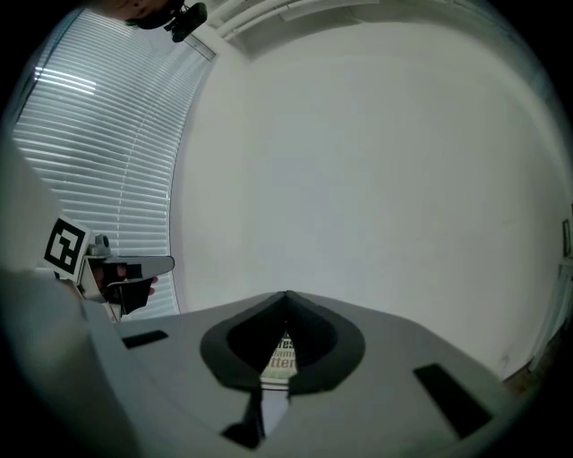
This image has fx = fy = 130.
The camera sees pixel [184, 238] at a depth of 37.6 cm.
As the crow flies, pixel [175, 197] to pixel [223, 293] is 39.7 cm.
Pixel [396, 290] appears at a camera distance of 33.0 cm.
